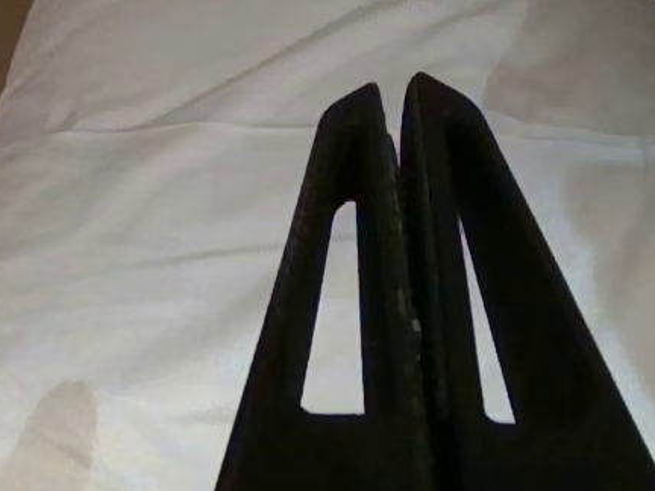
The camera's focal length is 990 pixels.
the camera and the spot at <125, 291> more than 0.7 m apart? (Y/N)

N

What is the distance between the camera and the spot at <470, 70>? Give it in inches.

20.3 in

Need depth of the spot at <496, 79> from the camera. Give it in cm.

51.1 cm

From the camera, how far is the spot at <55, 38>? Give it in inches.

21.9 in

